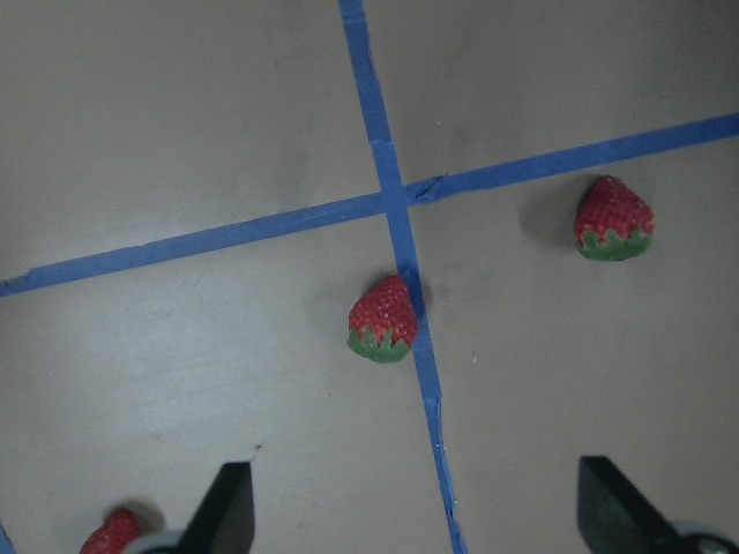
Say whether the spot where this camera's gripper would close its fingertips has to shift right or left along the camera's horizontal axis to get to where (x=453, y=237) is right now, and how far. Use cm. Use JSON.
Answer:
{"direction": "right", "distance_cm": 2.6}

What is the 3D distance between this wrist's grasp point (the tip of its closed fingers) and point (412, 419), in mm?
114

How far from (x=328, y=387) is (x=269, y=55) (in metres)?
0.156

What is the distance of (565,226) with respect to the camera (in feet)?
0.813

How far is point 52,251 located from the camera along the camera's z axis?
24.8cm

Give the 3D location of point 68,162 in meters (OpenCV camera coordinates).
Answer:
(-0.134, -0.052, 0.238)

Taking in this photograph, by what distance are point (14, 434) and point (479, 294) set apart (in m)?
0.245

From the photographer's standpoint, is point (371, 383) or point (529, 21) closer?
point (529, 21)

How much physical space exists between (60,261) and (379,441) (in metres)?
0.177

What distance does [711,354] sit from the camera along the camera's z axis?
0.265 metres

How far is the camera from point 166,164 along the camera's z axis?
0.239 m

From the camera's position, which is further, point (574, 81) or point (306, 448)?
point (306, 448)

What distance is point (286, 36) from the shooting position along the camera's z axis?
0.226m

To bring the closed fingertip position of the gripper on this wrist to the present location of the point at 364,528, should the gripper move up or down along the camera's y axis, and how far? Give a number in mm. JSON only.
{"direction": "down", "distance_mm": 77}

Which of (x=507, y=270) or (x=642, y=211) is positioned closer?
(x=642, y=211)

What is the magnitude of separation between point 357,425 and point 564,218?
0.468 feet

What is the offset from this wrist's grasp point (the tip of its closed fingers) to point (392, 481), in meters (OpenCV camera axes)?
(-0.001, 0.049, 0.122)

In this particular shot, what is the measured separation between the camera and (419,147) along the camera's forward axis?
23.8cm

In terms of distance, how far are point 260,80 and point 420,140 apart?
7.4 centimetres

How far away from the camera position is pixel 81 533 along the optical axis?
0.945 feet

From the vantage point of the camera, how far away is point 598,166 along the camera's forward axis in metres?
0.241

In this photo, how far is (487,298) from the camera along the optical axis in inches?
10.09

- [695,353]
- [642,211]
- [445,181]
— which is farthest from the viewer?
[695,353]

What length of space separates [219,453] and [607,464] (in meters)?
0.201

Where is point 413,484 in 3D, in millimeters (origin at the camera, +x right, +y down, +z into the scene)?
(23, 108, 283)

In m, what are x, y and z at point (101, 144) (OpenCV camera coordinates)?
(-0.119, -0.059, 0.236)

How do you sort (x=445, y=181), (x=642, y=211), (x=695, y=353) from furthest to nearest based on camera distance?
1. (x=695, y=353)
2. (x=445, y=181)
3. (x=642, y=211)
